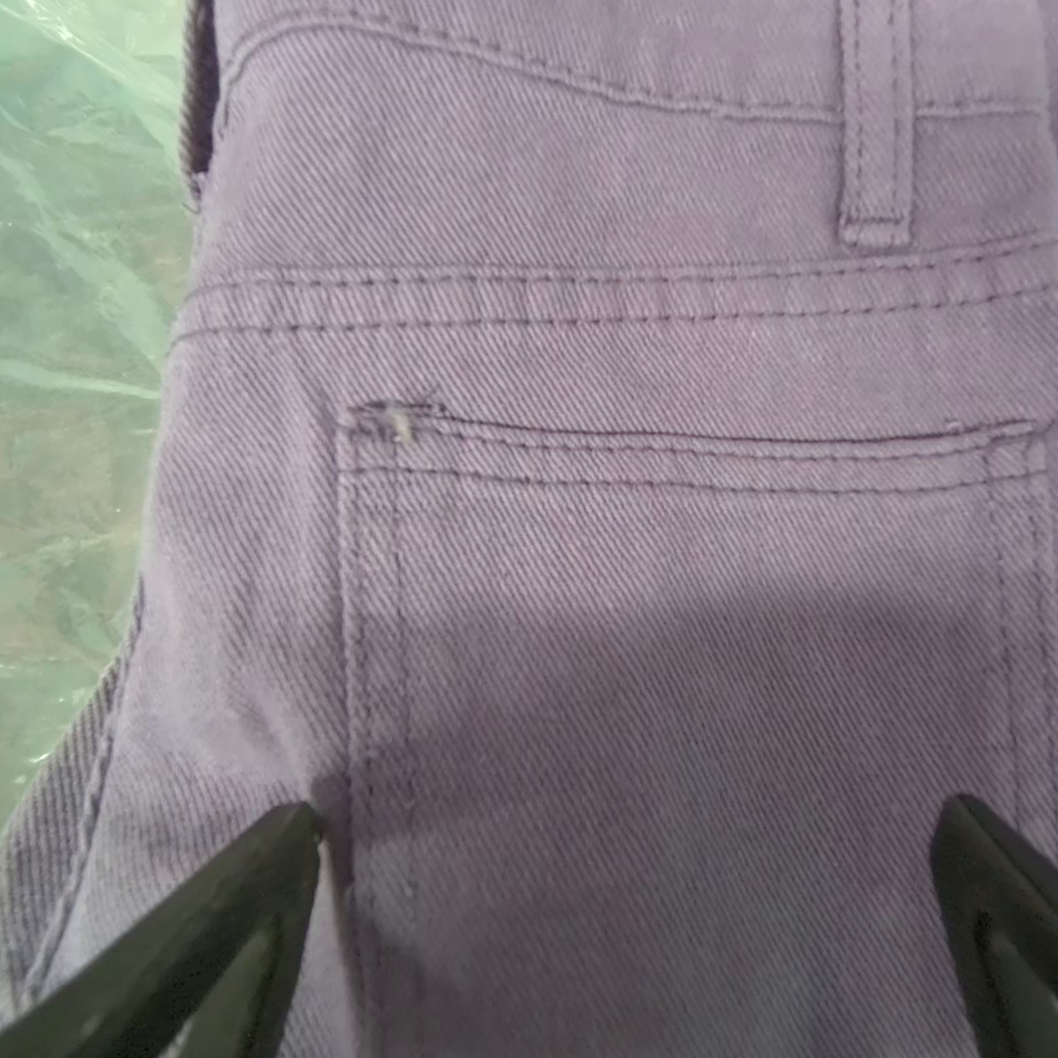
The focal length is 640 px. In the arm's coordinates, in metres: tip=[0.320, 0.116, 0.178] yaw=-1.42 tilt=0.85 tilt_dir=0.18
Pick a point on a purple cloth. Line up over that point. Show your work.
Purple cloth: at (817, 411)
Spot straight below the gripper: (629, 850)
Error right in the image ≈ 0.035 m
Error up in the image ≈ 0.070 m
Image right, in the arm's axes = (cos(yaw), sin(yaw)) = (cos(-1.42), sin(-1.42)) = (0.150, -0.989)
Image up, in the arm's axes = (-sin(yaw), cos(yaw)) = (0.989, 0.150)
Move = error right · image right + error up · image up = 0.035 · (0.150, -0.989) + 0.070 · (0.989, 0.150) = (0.074, -0.024) m
Goal = tip + move = (0.320, 0.116) + (0.074, -0.024) = (0.394, 0.092) m
Distance to move = √(0.074² + (-0.024)²) = 0.078 m
Lined up before the move (within 0.02 m)? 0.078 ≥ 0.02, so no
